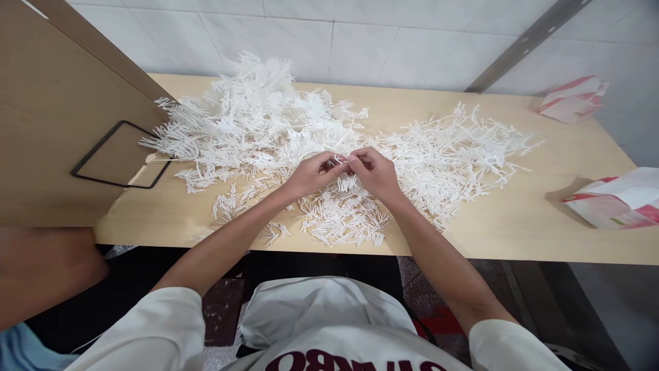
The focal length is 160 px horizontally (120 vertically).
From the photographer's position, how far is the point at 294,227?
31.3 cm

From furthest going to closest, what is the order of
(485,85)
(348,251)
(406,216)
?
1. (485,85)
2. (348,251)
3. (406,216)

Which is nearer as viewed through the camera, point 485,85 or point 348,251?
point 348,251

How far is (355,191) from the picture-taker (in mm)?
308

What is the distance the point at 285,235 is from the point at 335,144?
0.789 ft

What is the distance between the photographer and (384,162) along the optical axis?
0.25m

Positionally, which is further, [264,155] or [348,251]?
[264,155]

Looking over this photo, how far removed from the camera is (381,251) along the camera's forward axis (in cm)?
30.2

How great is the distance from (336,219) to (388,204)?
0.346 ft

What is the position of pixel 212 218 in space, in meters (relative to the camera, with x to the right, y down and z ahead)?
(-0.214, 0.083, 0.317)

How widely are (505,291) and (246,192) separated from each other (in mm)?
1700

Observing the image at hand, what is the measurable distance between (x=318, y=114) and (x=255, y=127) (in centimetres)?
12.6

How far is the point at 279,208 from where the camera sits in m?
0.27

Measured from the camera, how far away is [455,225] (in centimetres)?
32.8

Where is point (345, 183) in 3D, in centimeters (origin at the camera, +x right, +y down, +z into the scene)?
(4.1, -0.5, 29.2)

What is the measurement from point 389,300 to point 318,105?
0.59 meters

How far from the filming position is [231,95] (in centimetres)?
28.5

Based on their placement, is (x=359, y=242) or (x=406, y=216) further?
(x=359, y=242)

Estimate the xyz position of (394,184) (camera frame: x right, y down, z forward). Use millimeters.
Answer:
(116, -2, 261)

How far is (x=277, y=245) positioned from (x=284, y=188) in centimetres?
14.5

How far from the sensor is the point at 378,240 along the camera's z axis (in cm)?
30.8

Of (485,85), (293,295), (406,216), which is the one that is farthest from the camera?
(485,85)

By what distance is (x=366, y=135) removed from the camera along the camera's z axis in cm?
40.8
